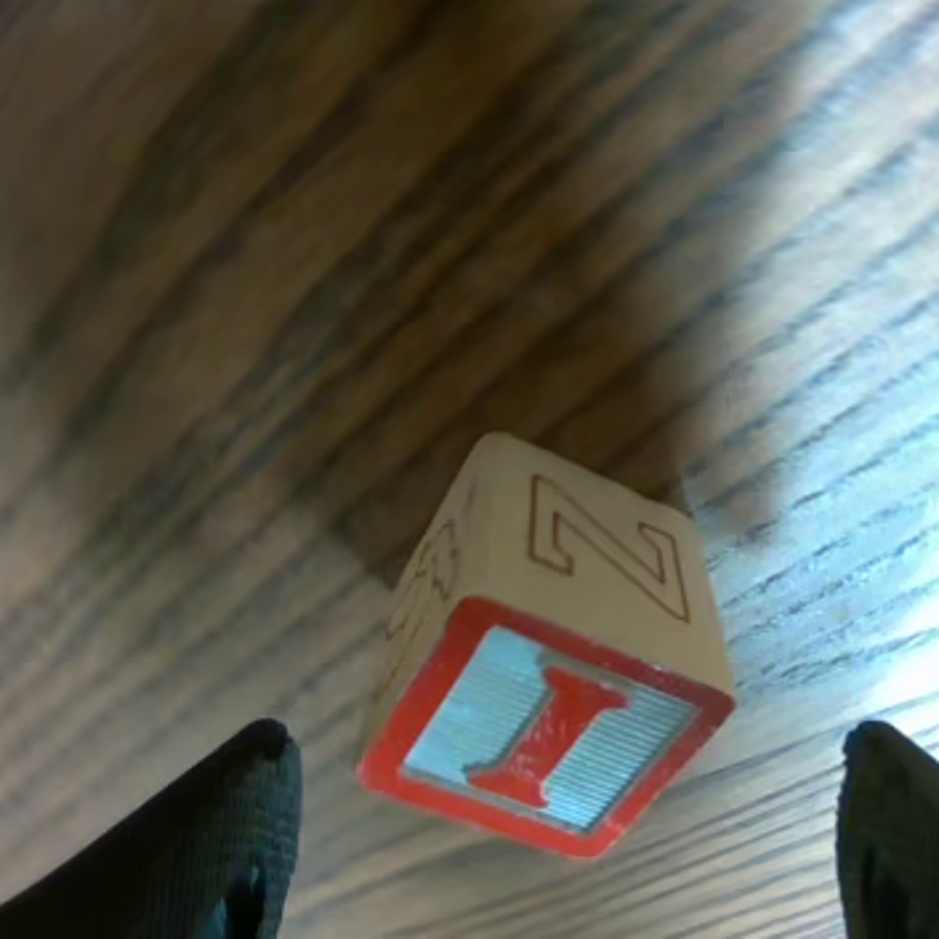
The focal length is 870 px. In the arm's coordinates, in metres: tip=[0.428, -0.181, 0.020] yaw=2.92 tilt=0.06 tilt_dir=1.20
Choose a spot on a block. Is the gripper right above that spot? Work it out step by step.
Block: at (557, 687)
Where the gripper would land: (547, 768)
Gap right in the picture ≈ 0.001 m
Gap up in the picture ≈ 0.018 m
Picture right, in the arm's axes = (cos(yaw), sin(yaw)) = (cos(2.92), sin(2.92)) = (-0.976, 0.220)
Picture up, in the arm's axes = (-sin(yaw), cos(yaw)) = (-0.220, -0.976)
Move = gap right × picture right + gap up × picture up = 0.001 × (-0.976, 0.220) + 0.018 × (-0.220, -0.976) = (-0.005, -0.017) m
Target = tip + move = (0.428, -0.181) + (-0.005, -0.017) = (0.423, -0.198) m
Distance to move = √((-0.005)² + (-0.017)²) = 0.018 m
Lined up (within 0.02 m)? 0.018 < 0.02, so yes
